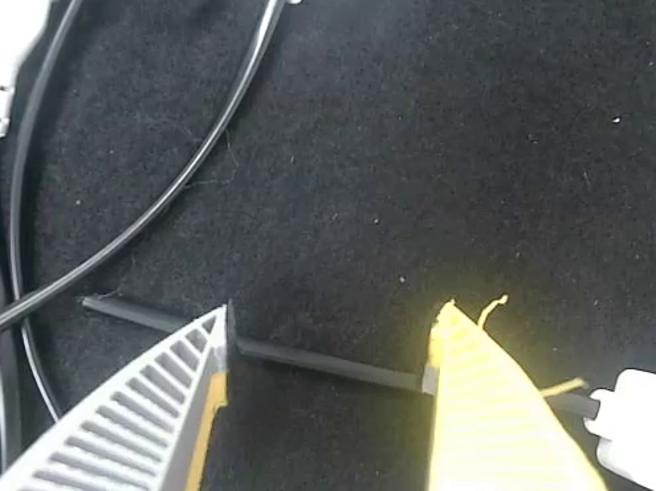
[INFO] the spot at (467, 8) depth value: 6.7 inches
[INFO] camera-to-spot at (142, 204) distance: 5.7 inches
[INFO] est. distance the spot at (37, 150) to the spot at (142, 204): 1.1 inches
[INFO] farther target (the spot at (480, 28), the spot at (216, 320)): The spot at (480, 28)
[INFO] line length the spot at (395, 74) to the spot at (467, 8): 1.2 inches
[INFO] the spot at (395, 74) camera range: 6.5 inches
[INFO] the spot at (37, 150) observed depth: 5.5 inches
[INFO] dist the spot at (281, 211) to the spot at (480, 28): 3.0 inches
